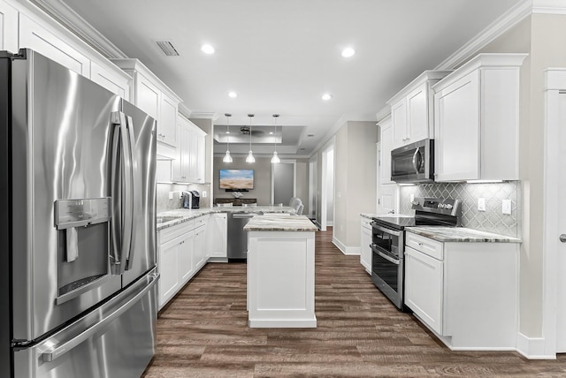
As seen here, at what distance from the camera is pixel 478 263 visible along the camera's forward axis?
2.34m

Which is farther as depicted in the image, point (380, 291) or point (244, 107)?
point (244, 107)

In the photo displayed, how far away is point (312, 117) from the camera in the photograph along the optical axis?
5.74 meters

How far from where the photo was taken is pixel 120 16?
8.05 feet

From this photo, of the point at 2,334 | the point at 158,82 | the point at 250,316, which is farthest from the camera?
the point at 158,82

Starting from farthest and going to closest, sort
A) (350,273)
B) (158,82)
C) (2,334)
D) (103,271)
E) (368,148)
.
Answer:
1. (368,148)
2. (350,273)
3. (158,82)
4. (103,271)
5. (2,334)

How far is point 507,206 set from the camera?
243 cm

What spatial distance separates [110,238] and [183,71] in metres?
2.62

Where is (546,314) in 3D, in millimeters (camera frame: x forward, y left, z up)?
(2219, -1916, -918)

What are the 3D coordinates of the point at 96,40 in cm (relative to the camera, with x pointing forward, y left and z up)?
(274, 168, 134)

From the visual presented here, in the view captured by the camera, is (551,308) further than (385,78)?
No

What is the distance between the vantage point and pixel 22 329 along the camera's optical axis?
1.16 m

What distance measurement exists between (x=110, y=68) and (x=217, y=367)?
242 centimetres

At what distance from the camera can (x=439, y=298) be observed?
2.40 meters

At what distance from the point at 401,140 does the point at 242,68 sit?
6.72 ft

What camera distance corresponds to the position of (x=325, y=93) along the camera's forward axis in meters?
4.34

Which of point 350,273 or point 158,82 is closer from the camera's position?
point 158,82

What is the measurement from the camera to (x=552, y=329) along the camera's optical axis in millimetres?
2219

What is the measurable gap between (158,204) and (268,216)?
1.66 meters

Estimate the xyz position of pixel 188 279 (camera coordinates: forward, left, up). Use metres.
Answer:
(3.92, 1.21, -1.17)

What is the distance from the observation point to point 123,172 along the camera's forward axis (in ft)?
5.21

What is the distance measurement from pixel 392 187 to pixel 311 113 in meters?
1.94

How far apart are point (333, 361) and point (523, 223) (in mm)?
1736
